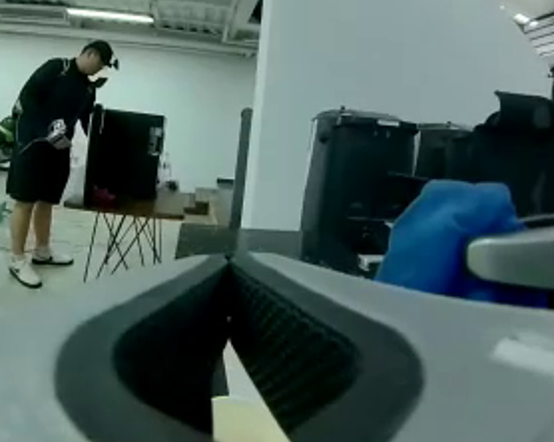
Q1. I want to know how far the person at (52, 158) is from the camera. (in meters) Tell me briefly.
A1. 1.66 m from the camera.

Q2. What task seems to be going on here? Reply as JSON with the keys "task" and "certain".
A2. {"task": "unclear; the gripper is not plainly holding anything, and someone stands looking down beside a table", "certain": false}

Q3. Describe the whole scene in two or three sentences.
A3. A gripper with dark, ridged inner pads fills the bottom of the view, looking out into a bright room with white walls. On the left, someone in dark clothes, a cap and white shoes stands by a small table holding a black box-like object. On the right are some large black bins and a bright blue, crumpled-looking item next to a grey rounded part.

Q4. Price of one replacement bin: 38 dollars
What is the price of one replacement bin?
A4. 38 dollars

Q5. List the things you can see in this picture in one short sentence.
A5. A gripper, a person, a table with a black box-like object on it, black bins, a blue crumpled item and a white wall.

